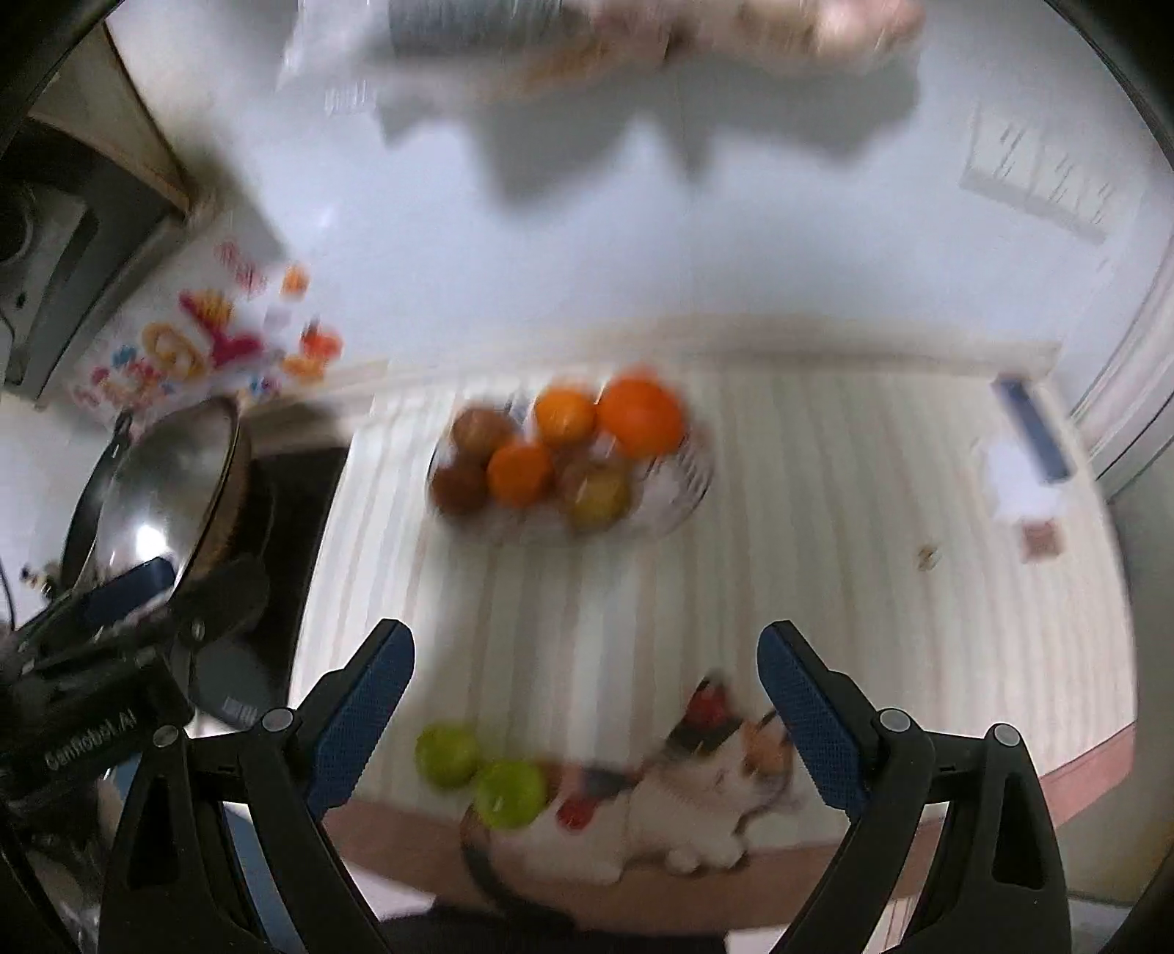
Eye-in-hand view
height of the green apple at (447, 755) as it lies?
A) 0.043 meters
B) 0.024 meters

A)

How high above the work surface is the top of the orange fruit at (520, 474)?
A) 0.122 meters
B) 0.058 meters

B)

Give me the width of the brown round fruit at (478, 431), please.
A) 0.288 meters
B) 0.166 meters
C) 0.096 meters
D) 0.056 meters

D)

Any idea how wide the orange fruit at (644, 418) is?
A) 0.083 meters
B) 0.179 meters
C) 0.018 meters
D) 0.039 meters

A)

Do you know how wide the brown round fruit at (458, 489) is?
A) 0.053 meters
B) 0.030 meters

A)

